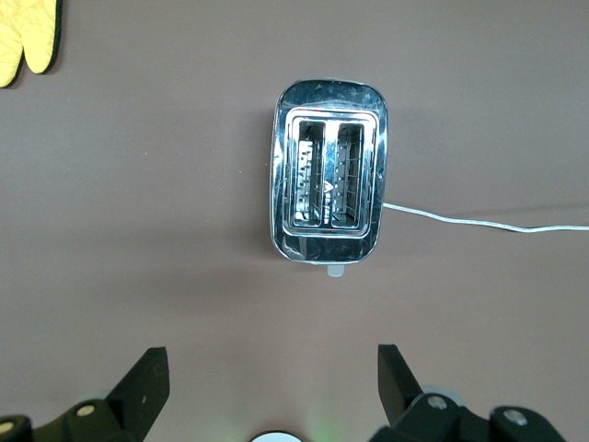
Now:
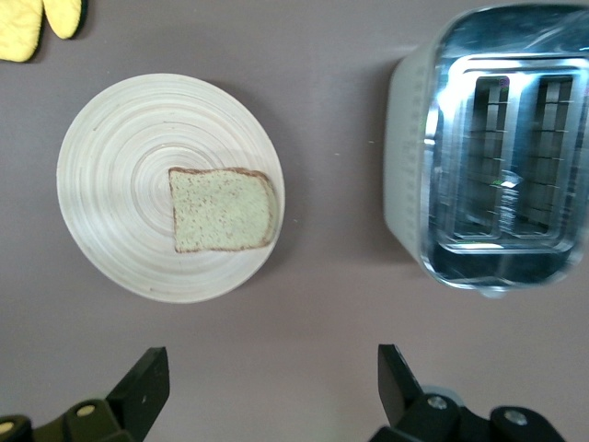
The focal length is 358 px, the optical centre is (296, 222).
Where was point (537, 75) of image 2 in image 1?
[339, 122]
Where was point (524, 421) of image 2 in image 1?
on the gripper
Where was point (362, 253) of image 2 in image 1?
[259, 249]
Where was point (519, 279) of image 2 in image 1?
[340, 257]
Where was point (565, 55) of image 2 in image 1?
[355, 111]
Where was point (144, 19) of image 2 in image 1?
[101, 65]
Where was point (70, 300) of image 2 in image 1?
[19, 278]
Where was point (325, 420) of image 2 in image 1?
[229, 390]
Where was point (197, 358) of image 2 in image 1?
[124, 332]
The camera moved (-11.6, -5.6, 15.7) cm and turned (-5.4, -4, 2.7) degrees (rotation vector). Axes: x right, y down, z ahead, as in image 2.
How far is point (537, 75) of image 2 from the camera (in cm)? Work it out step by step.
Same point in image 1: (339, 122)
Lens distortion: small
Corrected for the turn = (339, 122) rotated by (5.4, 4, -2.7) degrees = (361, 81)
Disparity in x = 361 - 537 = -176 px
Pixels from centre = 361 - 296 = 65 px
Depth = (focal length · move right - pixels from centre · move ahead) / disparity = (358 · (-11.6) - 65 · 15.7) / (-176) = (-4152.8 - 1020.5) / (-176) = -5173.3 / (-176) = 29.4 cm
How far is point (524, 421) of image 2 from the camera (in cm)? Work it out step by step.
Same point in image 1: it moves with the camera, so can't triangulate
Depth by eye ≈ 9.2 cm
